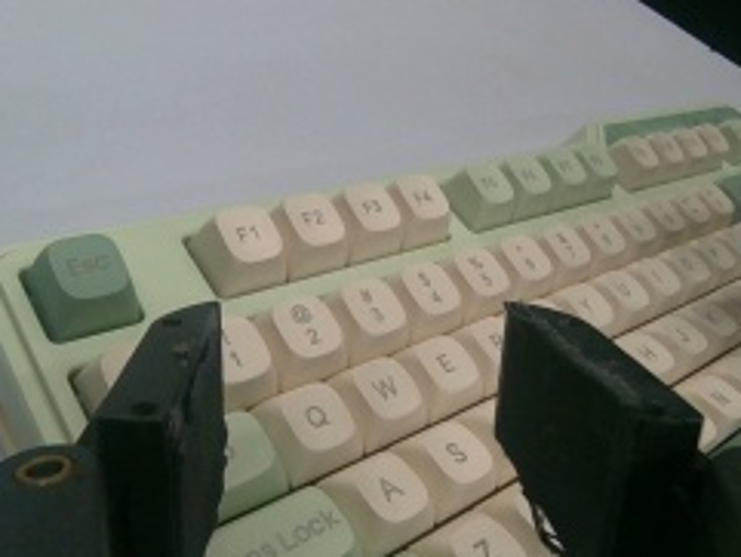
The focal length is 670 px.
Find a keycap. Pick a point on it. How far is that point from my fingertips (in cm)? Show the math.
Where the fingertips would meet: pixel (354, 360), depth ≈ 11.2 cm
Keycap: pixel (75, 278), depth ≈ 12.8 cm
Ahead = object depth − fingertip depth = 12.8 − 11.2 = 1.6 cm
Right of the fingertips ≈ -5.2 cm
Down from the fingertips ≈ -1.5 cm
Straight-line distance = √(ahead² + right² + down²) = √(1.6² + (-5.2)² + (-1.5)²) = 5.6 cm
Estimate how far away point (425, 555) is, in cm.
12.0
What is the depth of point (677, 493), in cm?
7.1
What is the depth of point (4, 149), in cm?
20.8
